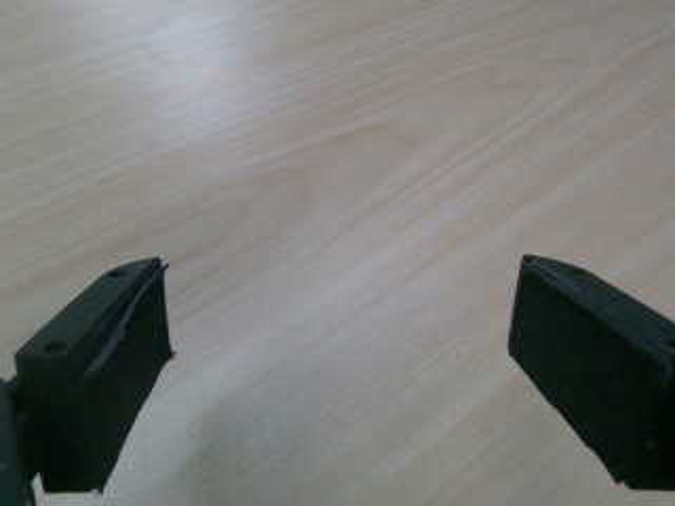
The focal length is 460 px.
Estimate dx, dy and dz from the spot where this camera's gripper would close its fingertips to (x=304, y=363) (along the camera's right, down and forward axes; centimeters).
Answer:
(-1.0, 2.8, 3.3)

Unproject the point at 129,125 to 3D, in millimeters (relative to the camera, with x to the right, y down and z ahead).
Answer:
(-91, -56, 192)

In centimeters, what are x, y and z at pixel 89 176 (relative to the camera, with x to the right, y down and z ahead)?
(-10.0, -3.1, 17.5)

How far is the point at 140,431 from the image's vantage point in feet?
0.422

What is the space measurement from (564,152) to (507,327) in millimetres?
97

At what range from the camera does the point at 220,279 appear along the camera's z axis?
0.520ft

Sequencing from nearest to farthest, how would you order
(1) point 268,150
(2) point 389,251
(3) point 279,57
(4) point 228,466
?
1. (4) point 228,466
2. (2) point 389,251
3. (1) point 268,150
4. (3) point 279,57

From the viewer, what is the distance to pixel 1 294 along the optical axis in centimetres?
14.5

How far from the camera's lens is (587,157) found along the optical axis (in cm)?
21.4

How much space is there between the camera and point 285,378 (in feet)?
0.469

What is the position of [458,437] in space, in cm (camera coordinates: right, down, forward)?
(3.6, 5.5, 14.1)

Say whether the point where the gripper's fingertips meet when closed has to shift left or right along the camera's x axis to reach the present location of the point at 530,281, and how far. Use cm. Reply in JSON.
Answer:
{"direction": "right", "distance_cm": 3.9}

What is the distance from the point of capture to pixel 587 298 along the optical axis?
0.268 feet

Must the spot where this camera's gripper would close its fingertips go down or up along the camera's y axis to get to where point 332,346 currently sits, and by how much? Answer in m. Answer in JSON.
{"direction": "down", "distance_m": 0.023}

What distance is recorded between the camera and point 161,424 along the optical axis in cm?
13.1

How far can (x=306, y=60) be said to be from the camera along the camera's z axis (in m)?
0.230

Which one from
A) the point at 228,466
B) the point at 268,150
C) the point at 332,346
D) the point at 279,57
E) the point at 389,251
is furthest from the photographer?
the point at 279,57

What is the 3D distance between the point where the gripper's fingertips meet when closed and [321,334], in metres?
0.044

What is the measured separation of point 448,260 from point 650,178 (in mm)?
108

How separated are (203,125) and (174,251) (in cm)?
6.6

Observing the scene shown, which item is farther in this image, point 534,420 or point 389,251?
point 389,251

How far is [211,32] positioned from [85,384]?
22.0 cm

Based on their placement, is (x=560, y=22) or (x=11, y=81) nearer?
(x=11, y=81)

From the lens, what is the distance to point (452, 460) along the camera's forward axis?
0.449ft

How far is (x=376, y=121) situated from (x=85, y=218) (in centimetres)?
13.1

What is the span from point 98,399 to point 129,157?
14.1 centimetres

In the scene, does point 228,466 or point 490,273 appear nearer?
point 228,466
